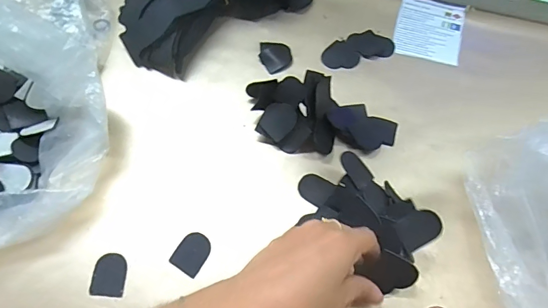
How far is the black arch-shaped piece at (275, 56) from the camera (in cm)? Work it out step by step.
Opposite edges: (258, 57), (292, 57)
Physical size ~ 3.7 cm
Apparent size = 292 - 258 = 34 px
Focal length ~ 400 px
Distance from the camera = focal length * physical size / apparent size = 400 * 3.7 / 34 = 43.5 cm
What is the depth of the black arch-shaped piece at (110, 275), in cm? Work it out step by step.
Opposite edges: (109, 253), (109, 297)
Physical size ~ 3.7 cm
Apparent size = 297 - 253 = 44 px
Distance from the camera = focal length * physical size / apparent size = 400 * 3.7 / 44 = 33.6 cm
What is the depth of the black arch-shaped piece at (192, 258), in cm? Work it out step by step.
Opposite edges: (205, 235), (180, 270)
Physical size ~ 3.7 cm
Apparent size = sqrt((205 - 180)**2 + (270 - 235)**2) = 43 px
Distance from the camera = focal length * physical size / apparent size = 400 * 3.7 / 43 = 34.4 cm
